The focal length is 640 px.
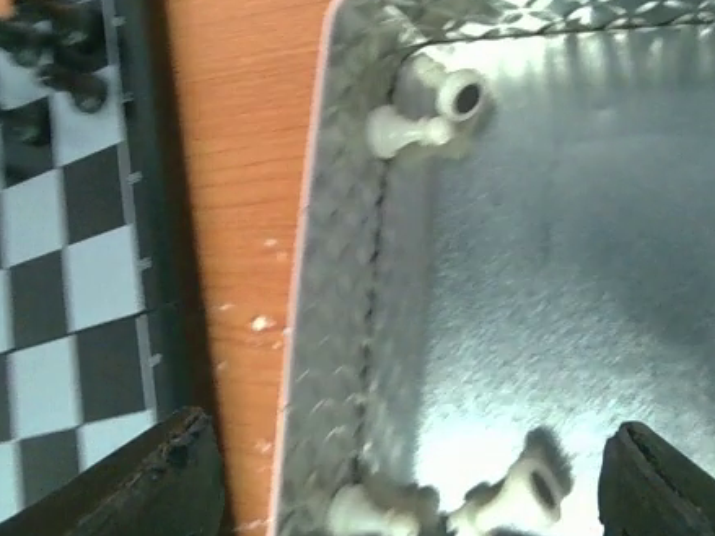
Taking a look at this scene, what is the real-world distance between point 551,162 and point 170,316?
0.437 ft

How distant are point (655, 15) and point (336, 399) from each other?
0.137m

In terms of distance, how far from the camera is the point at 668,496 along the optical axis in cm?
7.2

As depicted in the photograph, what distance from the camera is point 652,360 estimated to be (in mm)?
163

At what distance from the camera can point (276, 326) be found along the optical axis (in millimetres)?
219

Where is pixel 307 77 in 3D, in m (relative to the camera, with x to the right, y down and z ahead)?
(-0.017, -0.067, 0.221)

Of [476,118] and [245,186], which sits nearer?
[476,118]

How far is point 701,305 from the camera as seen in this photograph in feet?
0.520

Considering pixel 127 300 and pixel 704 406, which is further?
pixel 127 300

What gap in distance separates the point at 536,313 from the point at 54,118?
197 millimetres

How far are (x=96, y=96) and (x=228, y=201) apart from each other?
6.4 centimetres

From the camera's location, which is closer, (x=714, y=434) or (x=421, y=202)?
(x=714, y=434)

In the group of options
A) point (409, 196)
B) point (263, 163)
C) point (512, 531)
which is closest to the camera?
point (512, 531)

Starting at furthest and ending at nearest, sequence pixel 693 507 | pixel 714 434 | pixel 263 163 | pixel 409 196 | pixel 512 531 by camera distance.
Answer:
pixel 263 163 > pixel 409 196 > pixel 512 531 > pixel 714 434 > pixel 693 507

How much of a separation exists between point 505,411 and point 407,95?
0.330 ft

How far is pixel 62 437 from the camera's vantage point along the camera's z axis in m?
0.234

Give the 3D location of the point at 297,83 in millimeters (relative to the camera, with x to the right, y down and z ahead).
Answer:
(-21, -65, 223)

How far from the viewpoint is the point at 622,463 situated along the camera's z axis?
89 millimetres

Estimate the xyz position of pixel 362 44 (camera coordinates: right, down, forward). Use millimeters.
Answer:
(1, -63, 176)

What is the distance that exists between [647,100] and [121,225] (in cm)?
17.8

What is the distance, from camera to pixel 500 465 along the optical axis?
0.179m

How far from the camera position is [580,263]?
0.568 feet

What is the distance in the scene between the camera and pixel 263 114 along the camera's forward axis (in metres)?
0.229
